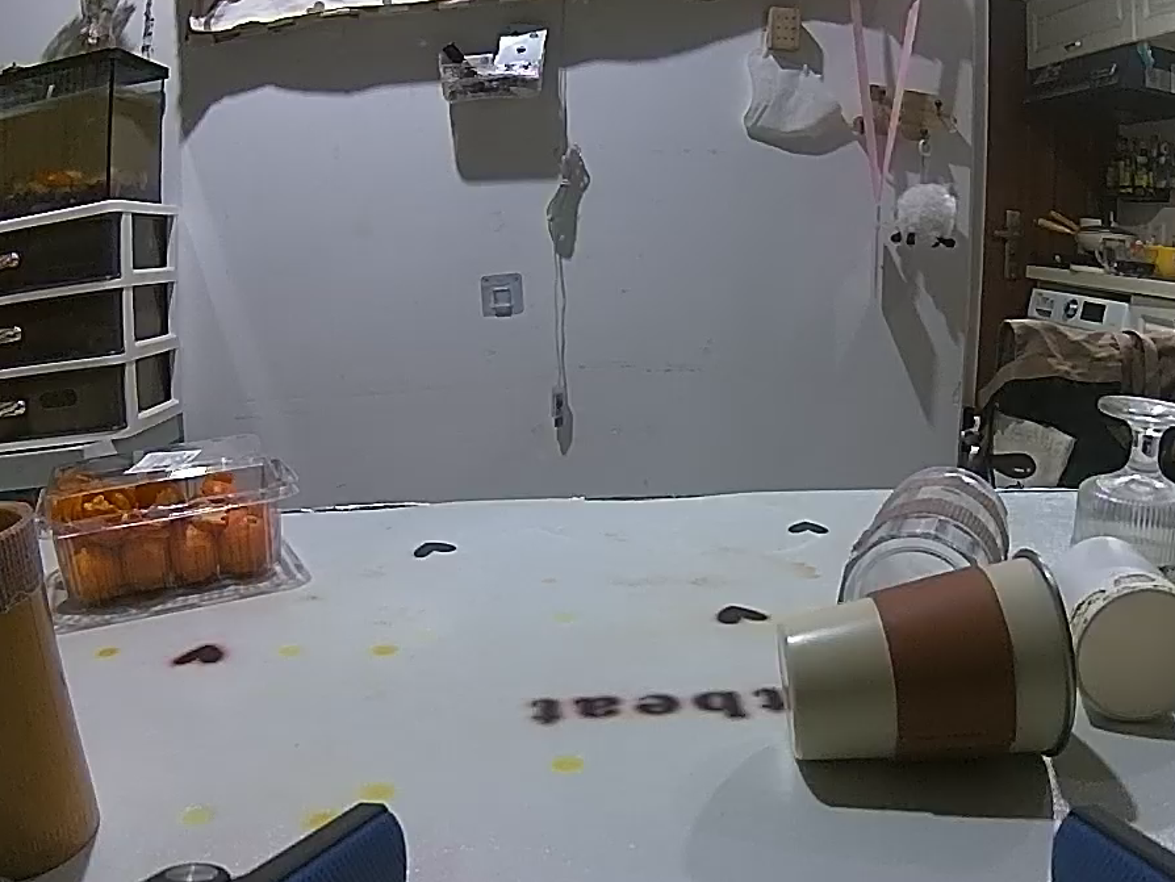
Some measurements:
Query: Let me know the length of the beige metal cup at x=945, y=667. Give it in millimetres. No need to be exact. Return JSON.
Result: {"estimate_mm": 105}
Query: 100 mm wide hole, the beige metal cup at x=945, y=667 pass or not
Return JSON.
Result: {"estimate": true}
